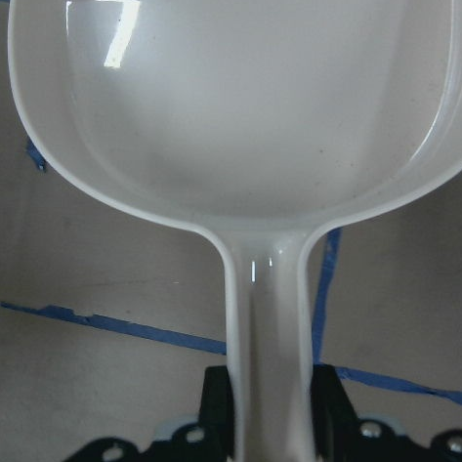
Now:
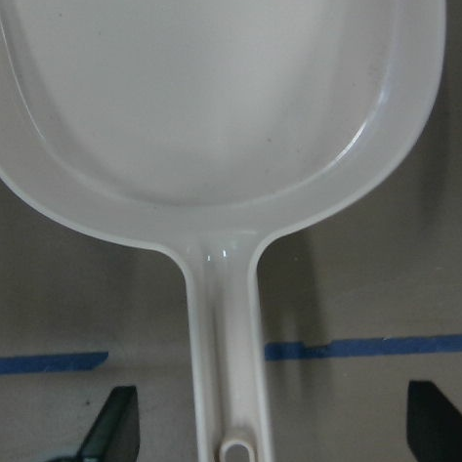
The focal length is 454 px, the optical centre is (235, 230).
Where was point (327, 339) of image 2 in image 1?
hidden
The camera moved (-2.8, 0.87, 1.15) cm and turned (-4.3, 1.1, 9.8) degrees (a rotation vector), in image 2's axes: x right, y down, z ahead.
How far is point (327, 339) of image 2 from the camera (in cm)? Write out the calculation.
Same point in image 1: hidden, so can't triangulate
Estimated depth ≈ 29.4 cm
